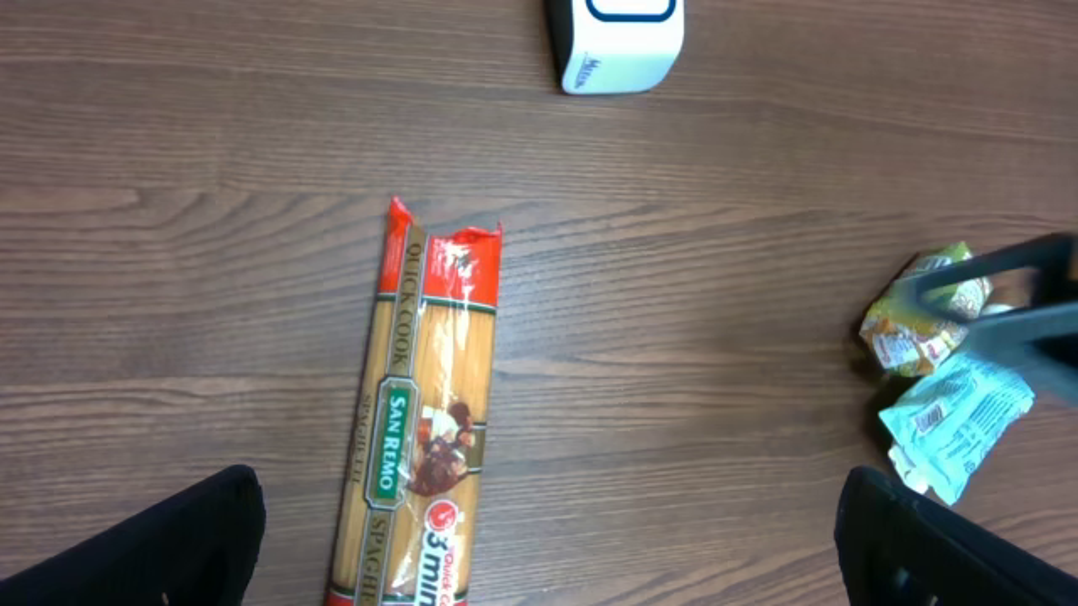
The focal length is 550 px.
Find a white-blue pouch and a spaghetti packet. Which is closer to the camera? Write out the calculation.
White-blue pouch: at (949, 419), depth ≈ 41.1 cm
Spaghetti packet: at (406, 524), depth ≈ 32.7 cm
Comparison: 32.7 < 41.1
Answer: spaghetti packet
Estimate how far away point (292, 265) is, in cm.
36.9
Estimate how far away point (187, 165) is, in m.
0.362
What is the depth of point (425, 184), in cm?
40.1
